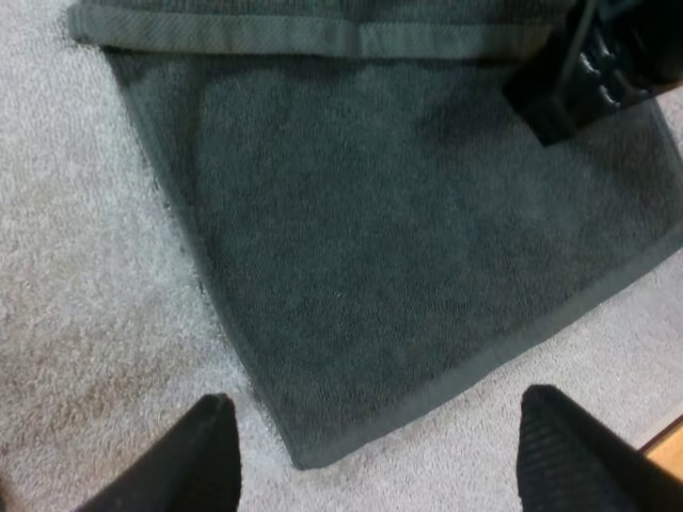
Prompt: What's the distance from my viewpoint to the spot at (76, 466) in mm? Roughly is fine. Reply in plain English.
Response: Its depth is about 292 mm.

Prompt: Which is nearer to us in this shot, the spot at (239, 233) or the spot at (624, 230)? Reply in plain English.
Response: The spot at (239, 233) is nearer.

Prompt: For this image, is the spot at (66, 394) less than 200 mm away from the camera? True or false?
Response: false

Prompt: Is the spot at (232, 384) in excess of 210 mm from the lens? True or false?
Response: true

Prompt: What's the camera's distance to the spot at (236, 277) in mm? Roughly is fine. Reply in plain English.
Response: Depth: 318 mm.

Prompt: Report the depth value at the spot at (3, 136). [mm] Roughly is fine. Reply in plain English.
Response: That's 294 mm.

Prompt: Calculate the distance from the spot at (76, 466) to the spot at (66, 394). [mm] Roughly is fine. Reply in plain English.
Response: I get 33 mm.

